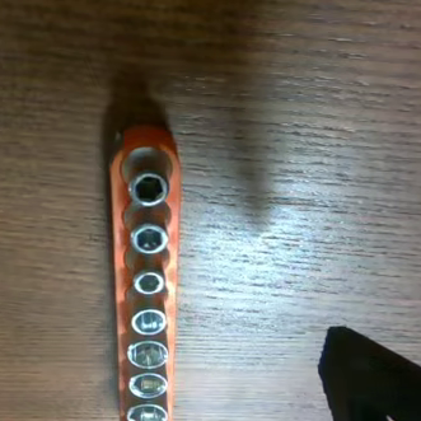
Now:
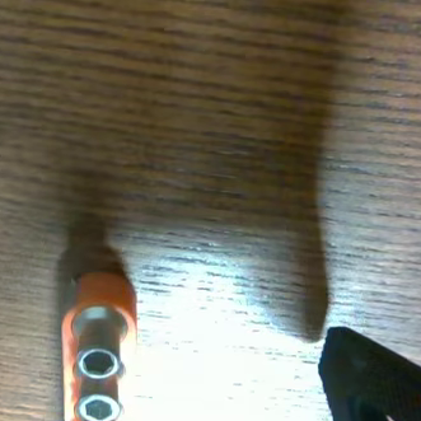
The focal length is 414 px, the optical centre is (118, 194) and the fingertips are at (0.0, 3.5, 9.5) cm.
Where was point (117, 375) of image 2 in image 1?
[166, 203]
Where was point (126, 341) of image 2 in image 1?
[172, 179]
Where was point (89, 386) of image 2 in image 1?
[141, 215]
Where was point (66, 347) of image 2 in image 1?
[116, 196]
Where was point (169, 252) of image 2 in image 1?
[210, 101]
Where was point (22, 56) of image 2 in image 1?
out of view
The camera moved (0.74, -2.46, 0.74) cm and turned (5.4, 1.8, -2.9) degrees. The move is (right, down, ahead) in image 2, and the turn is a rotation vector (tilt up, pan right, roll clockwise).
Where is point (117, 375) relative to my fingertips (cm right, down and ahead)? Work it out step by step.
Match in image 1: (166, 203)
Lens distortion: small
Without the rotation = (166, 203) rotated by (-5.4, -1.8, 2.9) degrees = (152, 244)
Parallax in y = 244 - 375 = -131 px
Pixels from centre = 244 - 194 = 50 px
Depth = (focal length * move down - pixels from centre * move ahead) / parallax = (414 * (-2.46) - 50 * 0.74) / (-131) = (-1018.44 - 37) / (-131) = -1055.44 / (-131) = 8.1 cm
Right of the camera = (x - centre x) * depth / focal length = (117 - 118) * 8.1 / 414 = 0.0 cm
Down from the camera = (y - centre y) * depth / focal length = (375 - 194) * 8.1 / 414 = 3.5 cm
Offset = (right, down, depth) - fingertips = (0.0, 3.5, 8.1) - (0.0, 3.5, 9.5) = (0.0, 0.0, -1.4) cm
Would closing now pinch that exact spot? yes
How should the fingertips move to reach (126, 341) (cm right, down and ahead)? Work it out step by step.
Match in image 1: (172, 179)
Lens distortion: small
Without the rotation = (172, 179) rotated by (-5.4, -1.8, 2.9) degrees = (159, 220)
Parallax in y = 220 - 341 = -121 px
Pixels from centre = 220 - 194 = 26 px
Depth = (focal length * move down - pixels from centre * move ahead) / parallax = (414 * (-2.46) - 26 * 0.74) / (-121) = (-1018.44 - 19.24) / (-121) = -1037.68 / (-121) = 8.6 cm
Right of the camera = (x - centre x) * depth / focal length = (126 - 118) * 8.6 / 414 = 0.2 cm
Down from the camera = (y - centre y) * depth / focal length = (341 - 194) * 8.6 / 414 = 3.1 cm
Offset = (right, down, depth) - fingertips = (0.2, 3.1, 8.6) - (0.0, 3.5, 9.5) = (0.2, -0.4, -0.9) cm
Would closing now pinch that exact spot? yes
